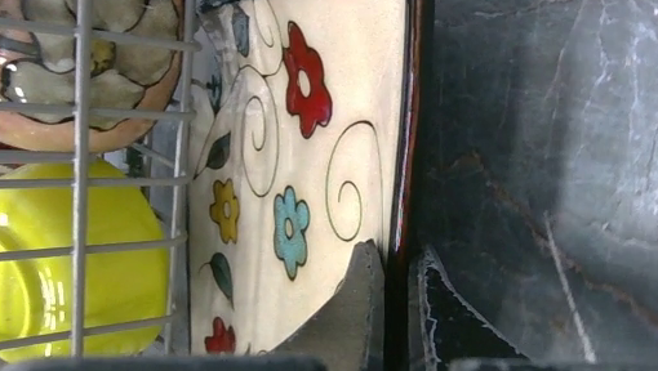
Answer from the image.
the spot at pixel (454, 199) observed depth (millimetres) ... 161
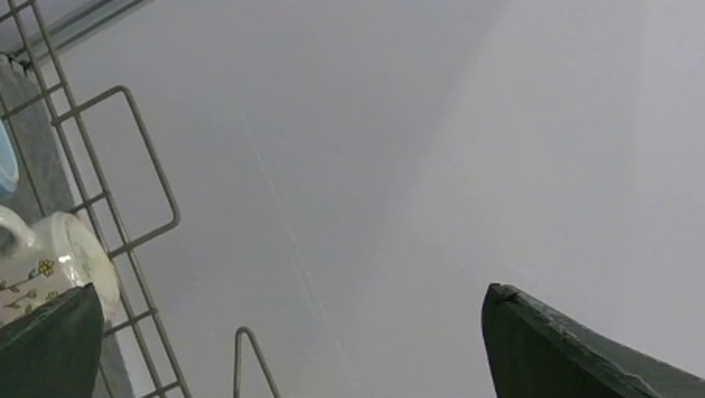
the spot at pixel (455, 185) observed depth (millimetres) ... 773
